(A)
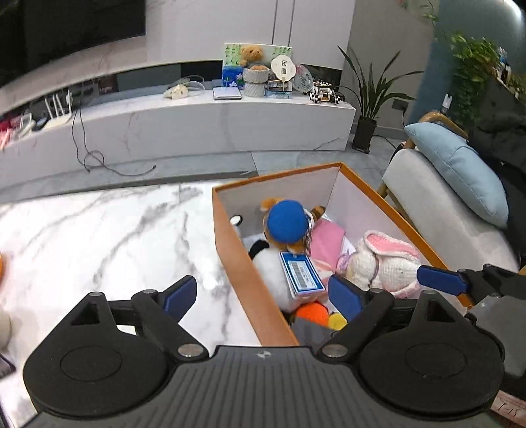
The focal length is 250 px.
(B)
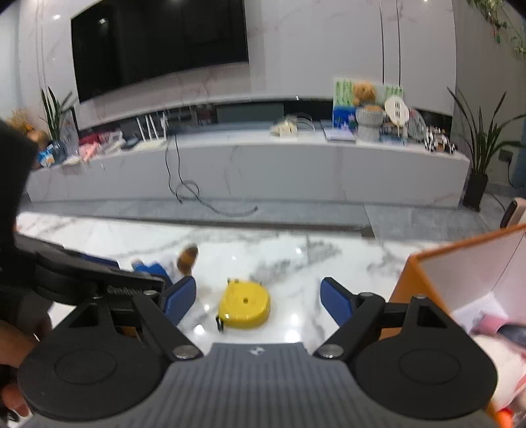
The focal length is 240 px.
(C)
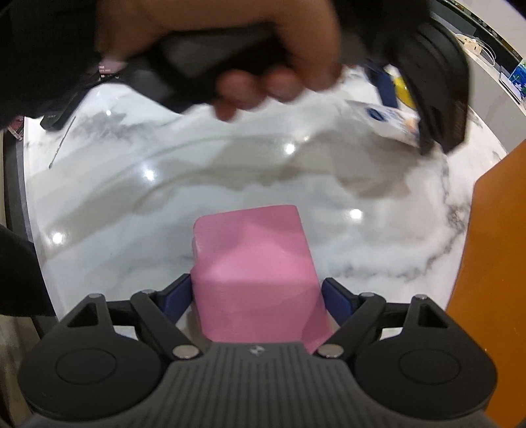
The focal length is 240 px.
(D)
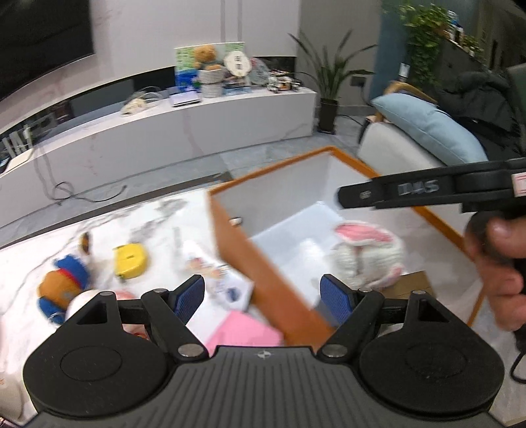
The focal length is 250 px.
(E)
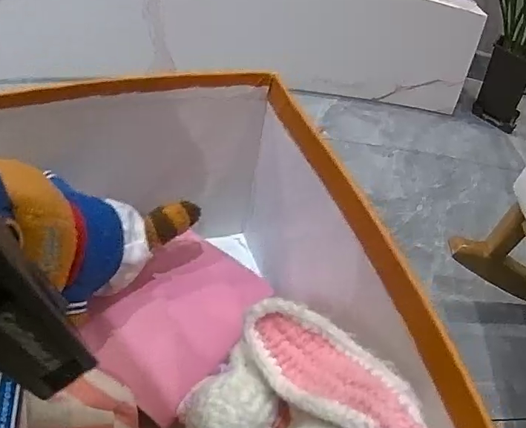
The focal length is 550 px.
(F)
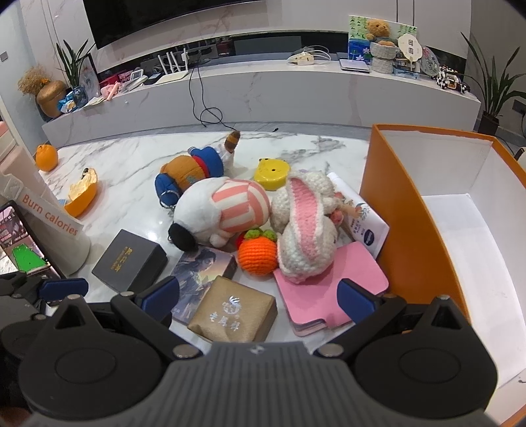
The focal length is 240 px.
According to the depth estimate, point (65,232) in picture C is 0.179 meters from the camera.
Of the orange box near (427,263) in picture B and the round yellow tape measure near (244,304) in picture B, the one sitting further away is the round yellow tape measure.
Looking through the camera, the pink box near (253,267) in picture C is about 0.127 meters away.
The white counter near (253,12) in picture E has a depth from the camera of 1.198 meters.
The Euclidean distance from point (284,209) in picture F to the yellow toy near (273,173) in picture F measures 0.116 meters.
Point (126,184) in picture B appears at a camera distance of 1.344 meters.
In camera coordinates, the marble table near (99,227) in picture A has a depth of 0.377 meters.
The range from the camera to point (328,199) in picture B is 1.209 meters.
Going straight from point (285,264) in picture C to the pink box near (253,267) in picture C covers 0.017 meters.
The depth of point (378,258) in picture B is 0.306 meters.
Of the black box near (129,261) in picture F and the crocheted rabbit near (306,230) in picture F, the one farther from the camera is the black box.
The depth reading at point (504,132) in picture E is 1.428 meters.
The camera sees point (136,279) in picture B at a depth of 0.134 meters.
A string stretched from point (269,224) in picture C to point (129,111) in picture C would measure 0.219 meters.
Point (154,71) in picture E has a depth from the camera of 1.268 meters.
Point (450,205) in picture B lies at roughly 1.093 meters from the camera.
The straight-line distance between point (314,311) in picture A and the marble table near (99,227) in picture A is 0.387 meters.
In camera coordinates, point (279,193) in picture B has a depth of 1.235 meters.
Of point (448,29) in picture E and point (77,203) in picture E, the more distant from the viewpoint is point (448,29) in picture E.
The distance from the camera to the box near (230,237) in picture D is 0.243 meters.
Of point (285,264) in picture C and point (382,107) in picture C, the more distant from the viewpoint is point (382,107) in picture C.
